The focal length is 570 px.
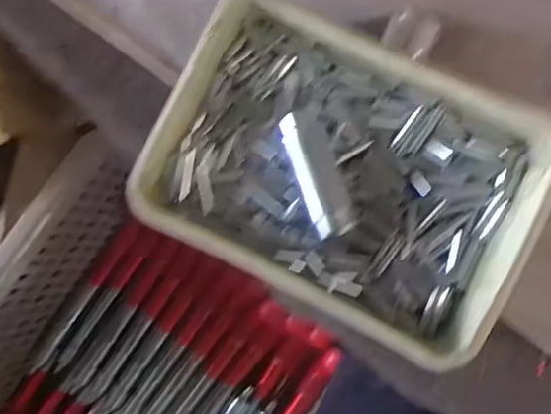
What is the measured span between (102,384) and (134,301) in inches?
5.50

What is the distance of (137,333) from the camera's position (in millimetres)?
875

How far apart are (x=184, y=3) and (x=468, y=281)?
0.239 m

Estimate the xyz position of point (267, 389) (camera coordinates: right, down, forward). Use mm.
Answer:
(-12, 269, 839)

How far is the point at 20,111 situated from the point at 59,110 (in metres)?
0.038

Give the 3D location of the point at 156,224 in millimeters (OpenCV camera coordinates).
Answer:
(-64, 9, 306)

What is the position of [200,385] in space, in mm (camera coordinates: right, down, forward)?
(-113, 268, 853)

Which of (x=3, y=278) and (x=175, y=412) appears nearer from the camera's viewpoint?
(x=3, y=278)

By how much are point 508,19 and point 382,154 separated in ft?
0.344

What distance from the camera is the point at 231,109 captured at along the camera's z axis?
1.089 feet

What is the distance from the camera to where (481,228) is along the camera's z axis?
12.60 inches

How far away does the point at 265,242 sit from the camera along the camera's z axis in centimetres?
31.6

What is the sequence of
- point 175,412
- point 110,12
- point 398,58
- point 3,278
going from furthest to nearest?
1. point 175,412
2. point 3,278
3. point 110,12
4. point 398,58

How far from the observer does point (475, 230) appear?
0.321 m

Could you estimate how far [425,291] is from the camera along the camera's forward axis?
12.62 inches

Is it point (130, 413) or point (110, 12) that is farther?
point (130, 413)

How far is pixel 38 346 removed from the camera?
2.866 feet

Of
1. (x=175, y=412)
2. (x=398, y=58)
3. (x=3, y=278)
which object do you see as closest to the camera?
(x=398, y=58)

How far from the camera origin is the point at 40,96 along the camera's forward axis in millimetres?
558

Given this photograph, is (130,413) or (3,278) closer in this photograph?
(3,278)

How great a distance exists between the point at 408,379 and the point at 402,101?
0.160 m

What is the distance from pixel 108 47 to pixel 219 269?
21.16 inches

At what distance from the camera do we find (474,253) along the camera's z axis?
31.9cm
